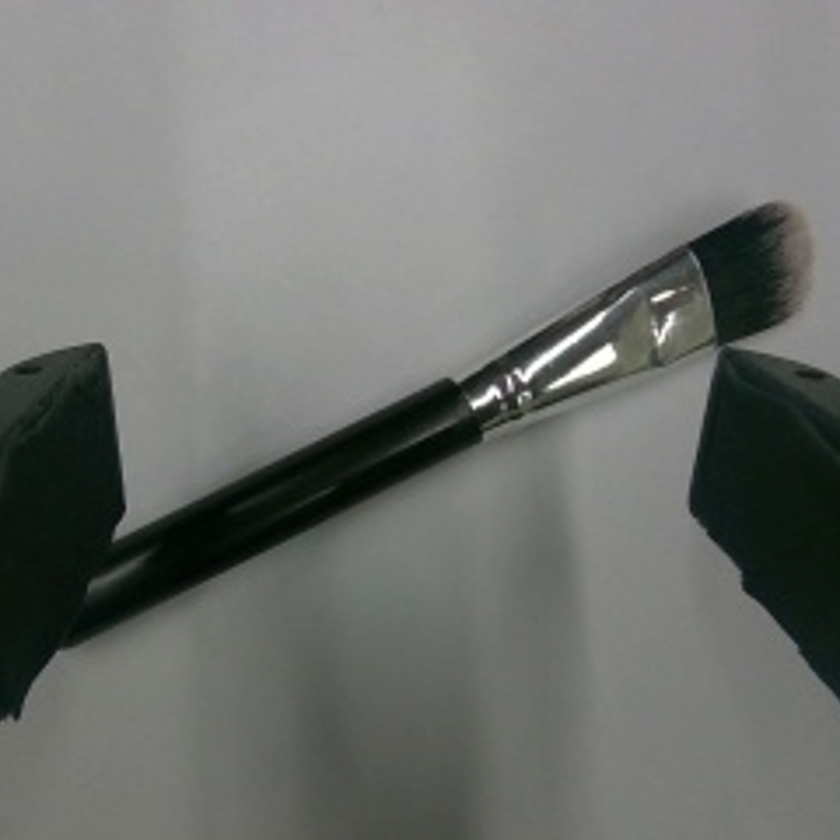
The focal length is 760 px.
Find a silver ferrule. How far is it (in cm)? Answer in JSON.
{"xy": [638, 327], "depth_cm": 12.5}
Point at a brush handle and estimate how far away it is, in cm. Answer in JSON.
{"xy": [239, 519], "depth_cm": 11.7}
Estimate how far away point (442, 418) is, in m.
0.119
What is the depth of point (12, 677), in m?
0.075
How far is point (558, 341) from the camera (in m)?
0.122
